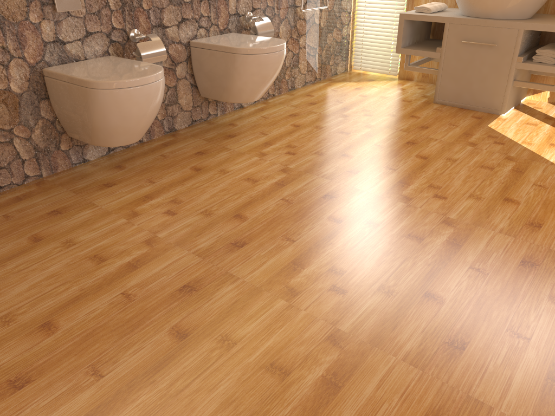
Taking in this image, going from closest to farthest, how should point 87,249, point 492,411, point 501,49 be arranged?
point 492,411 → point 87,249 → point 501,49

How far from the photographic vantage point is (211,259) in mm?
1722

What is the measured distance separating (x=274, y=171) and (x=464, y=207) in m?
0.90

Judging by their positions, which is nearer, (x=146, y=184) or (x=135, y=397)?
(x=135, y=397)

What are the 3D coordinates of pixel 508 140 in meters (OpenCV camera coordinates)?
(1.31, -0.38, 2.73)

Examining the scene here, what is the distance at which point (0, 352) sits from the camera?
4.38 ft

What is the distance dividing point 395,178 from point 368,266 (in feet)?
2.49

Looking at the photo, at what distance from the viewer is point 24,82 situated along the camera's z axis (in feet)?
6.95

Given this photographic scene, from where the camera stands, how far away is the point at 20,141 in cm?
219

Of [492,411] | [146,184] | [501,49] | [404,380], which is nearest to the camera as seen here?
[492,411]

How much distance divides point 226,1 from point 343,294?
2.10m

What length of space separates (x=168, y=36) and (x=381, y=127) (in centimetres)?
135

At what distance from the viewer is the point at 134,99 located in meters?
2.01

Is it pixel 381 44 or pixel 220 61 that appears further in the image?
pixel 381 44

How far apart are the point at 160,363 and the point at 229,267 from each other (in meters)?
0.46

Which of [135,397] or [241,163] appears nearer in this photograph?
[135,397]

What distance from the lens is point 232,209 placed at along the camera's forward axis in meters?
2.05

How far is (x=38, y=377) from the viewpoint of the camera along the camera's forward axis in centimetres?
126

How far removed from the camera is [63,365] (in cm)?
129

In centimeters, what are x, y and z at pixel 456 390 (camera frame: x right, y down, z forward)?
(45, 46, 121)

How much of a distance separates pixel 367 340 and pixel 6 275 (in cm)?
123

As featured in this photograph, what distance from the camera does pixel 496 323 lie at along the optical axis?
142 cm

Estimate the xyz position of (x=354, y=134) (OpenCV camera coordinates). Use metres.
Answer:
(0.46, -0.43, 2.84)
